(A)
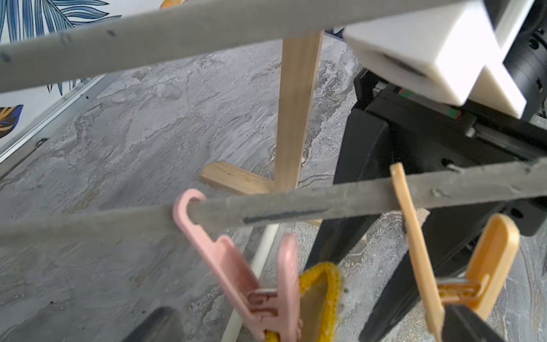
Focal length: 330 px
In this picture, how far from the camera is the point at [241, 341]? around 357 millimeters
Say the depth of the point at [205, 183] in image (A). around 449 millimeters
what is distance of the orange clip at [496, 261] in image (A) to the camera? around 100 millimeters
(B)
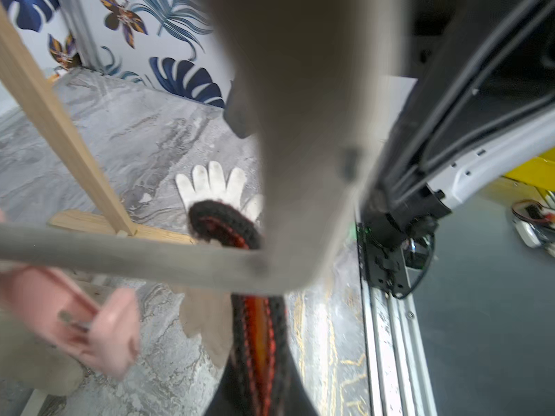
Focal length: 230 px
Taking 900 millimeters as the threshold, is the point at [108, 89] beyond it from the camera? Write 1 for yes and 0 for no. 0
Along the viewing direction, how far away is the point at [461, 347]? around 397 millimeters
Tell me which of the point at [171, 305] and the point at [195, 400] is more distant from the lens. the point at [171, 305]
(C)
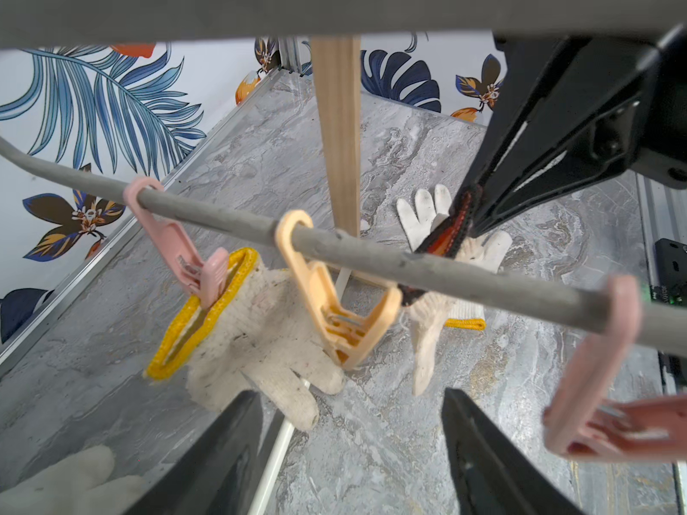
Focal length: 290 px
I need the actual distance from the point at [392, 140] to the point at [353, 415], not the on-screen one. around 429 millimeters
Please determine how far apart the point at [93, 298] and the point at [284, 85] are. around 499 millimeters
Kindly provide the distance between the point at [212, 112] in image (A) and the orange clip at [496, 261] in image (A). around 459 millimeters
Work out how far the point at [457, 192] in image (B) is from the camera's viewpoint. around 344 millimeters
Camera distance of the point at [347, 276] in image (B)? around 419 millimeters
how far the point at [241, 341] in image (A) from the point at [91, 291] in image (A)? around 160 millimeters
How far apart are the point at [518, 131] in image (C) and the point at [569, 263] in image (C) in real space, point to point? around 369 millimeters
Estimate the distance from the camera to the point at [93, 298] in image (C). around 391 millimeters
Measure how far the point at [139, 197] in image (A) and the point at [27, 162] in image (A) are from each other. around 145 millimeters
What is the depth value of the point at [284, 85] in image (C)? around 614 millimeters
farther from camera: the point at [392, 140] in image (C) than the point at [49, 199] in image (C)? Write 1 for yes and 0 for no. 1
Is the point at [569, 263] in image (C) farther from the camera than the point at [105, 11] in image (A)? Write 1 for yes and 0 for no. 0
